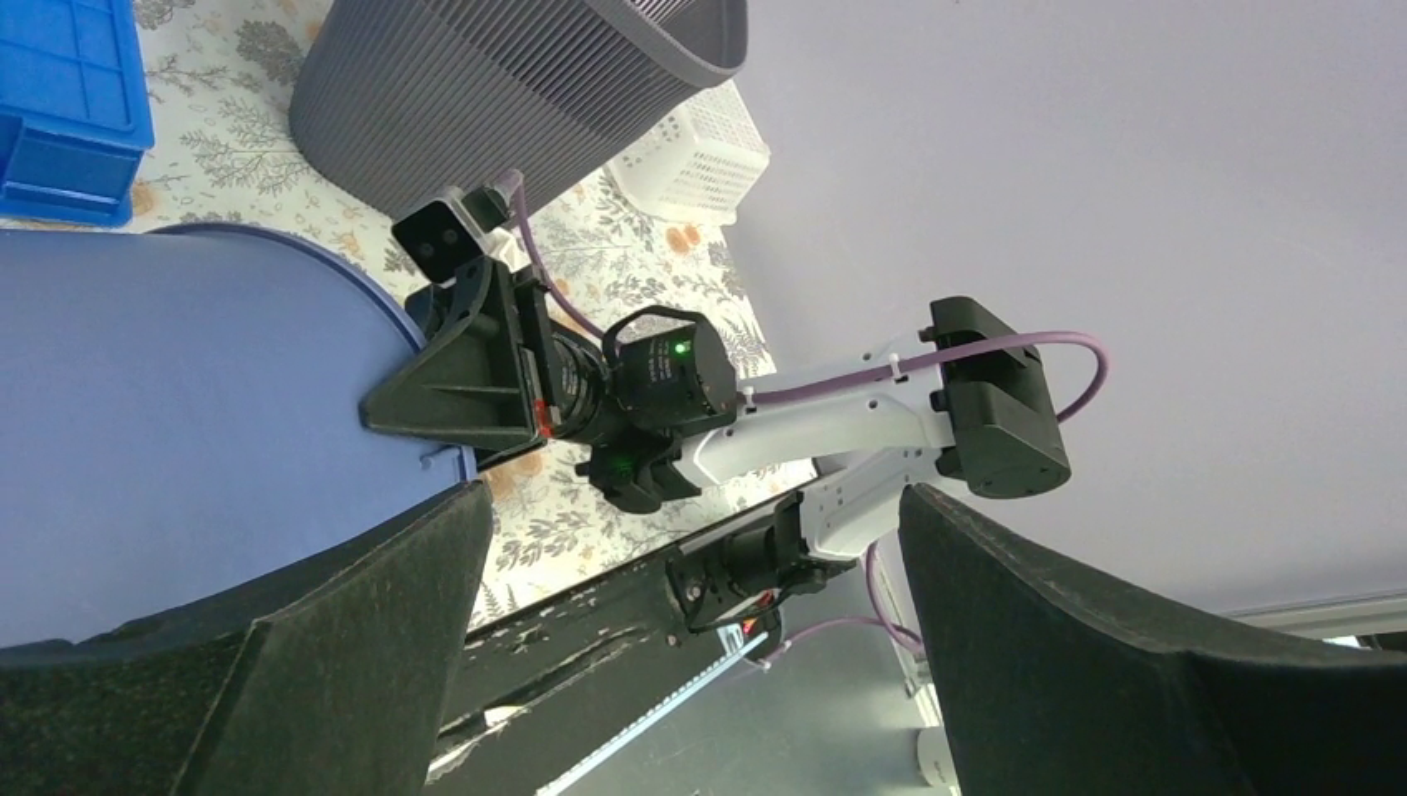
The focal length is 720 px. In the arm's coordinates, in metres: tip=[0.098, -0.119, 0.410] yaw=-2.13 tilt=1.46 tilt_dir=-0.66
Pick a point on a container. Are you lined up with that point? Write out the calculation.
Container: at (457, 90)
Where the gripper would land if it went straight down: (189, 701)
Offset right in the image ≈ -0.004 m
Offset up in the image ≈ 0.375 m
Image right, in the arm's axes = (cos(yaw), sin(yaw)) = (cos(-2.13), sin(-2.13)) = (-0.531, -0.848)
Image up, in the arm's axes = (-sin(yaw), cos(yaw)) = (0.848, -0.531)
Move = offset right × image right + offset up × image up = -0.004 × (-0.531, -0.848) + 0.375 × (0.848, -0.531) = (0.320, -0.196) m
Goal = tip + move = (0.098, -0.119) + (0.320, -0.196) = (0.418, -0.315) m
Length of the move = √(0.320² + (-0.196)²) = 0.375 m
Lined up (within 0.02 m)? 0.375 ≥ 0.02, so no
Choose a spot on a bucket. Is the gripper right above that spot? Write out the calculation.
Bucket: at (173, 501)
Where the gripper would land if it went straight down: (189, 701)
Offset right in the image ≈ -0.069 m
Offset up in the image ≈ 0.026 m
Image right, in the arm's axes = (cos(yaw), sin(yaw)) = (cos(-2.13), sin(-2.13)) = (-0.531, -0.848)
Image up, in the arm's axes = (-sin(yaw), cos(yaw)) = (0.848, -0.531)
Move = offset right × image right + offset up × image up = -0.069 × (-0.531, -0.848) + 0.026 × (0.848, -0.531) = (0.059, 0.045) m
Goal = tip + move = (0.098, -0.119) + (0.059, 0.045) = (0.157, -0.074) m
Length of the move = √(0.059² + 0.045²) = 0.074 m
Lined up (within 0.02 m)? 0.074 ≥ 0.02, so no
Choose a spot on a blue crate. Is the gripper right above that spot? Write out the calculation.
Blue crate: at (75, 111)
Where the gripper would land if it went straight down: (189, 701)
Offset right in the image ≈ -0.166 m
Offset up in the image ≈ 0.270 m
Image right, in the arm's axes = (cos(yaw), sin(yaw)) = (cos(-2.13), sin(-2.13)) = (-0.531, -0.848)
Image up, in the arm's axes = (-sin(yaw), cos(yaw)) = (0.848, -0.531)
Move = offset right × image right + offset up × image up = -0.166 × (-0.531, -0.848) + 0.270 × (0.848, -0.531) = (0.317, -0.003) m
Goal = tip + move = (0.098, -0.119) + (0.317, -0.003) = (0.415, -0.122) m
Length of the move = √(0.317² + (-0.003)²) = 0.317 m
Lined up (within 0.02 m)? 0.317 ≥ 0.02, so no
